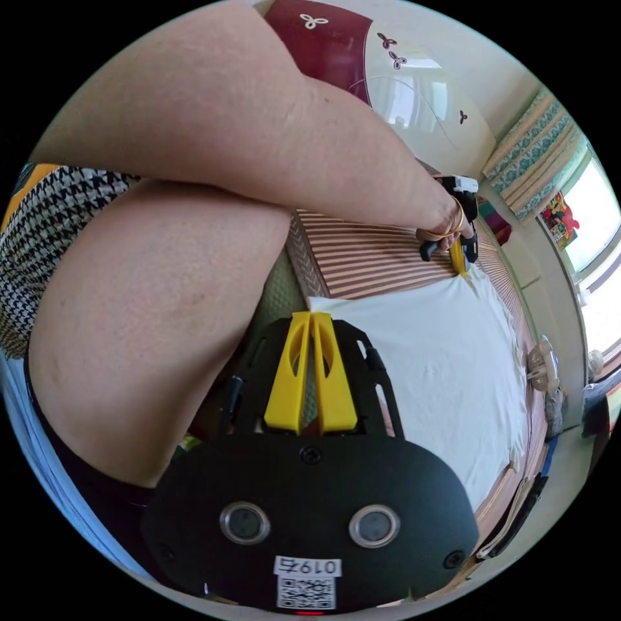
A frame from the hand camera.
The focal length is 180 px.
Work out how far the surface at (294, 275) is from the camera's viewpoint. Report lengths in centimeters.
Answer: About 23.3 centimeters.
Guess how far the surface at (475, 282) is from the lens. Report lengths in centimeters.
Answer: About 39.3 centimeters.
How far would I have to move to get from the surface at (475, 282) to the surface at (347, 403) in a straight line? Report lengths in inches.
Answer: About 22.6 inches.
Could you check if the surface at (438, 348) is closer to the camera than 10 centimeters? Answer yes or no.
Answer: No.
